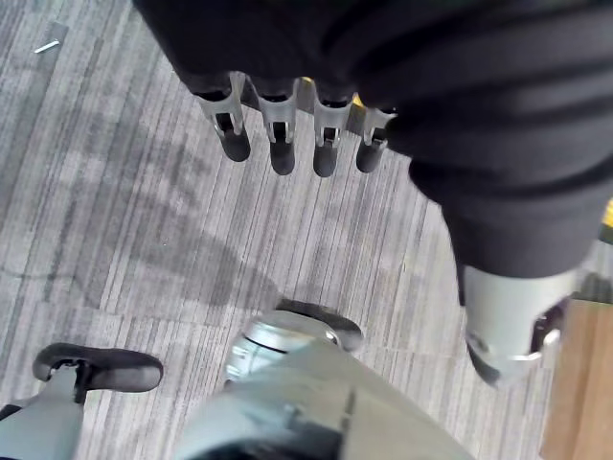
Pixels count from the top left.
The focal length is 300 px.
closer to viewer the spot at pixel x=44, y=111 vs the spot at pixel x=198, y=77 = spot at pixel x=198, y=77
distance camera to the spot at pixel x=241, y=231 (inches) = 23.6
the spot at pixel x=576, y=45 depth (inches) = 1.9
the spot at pixel x=3, y=298 camera range (inches) = 19.2
the spot at pixel x=393, y=250 camera distance (inches) = 27.1
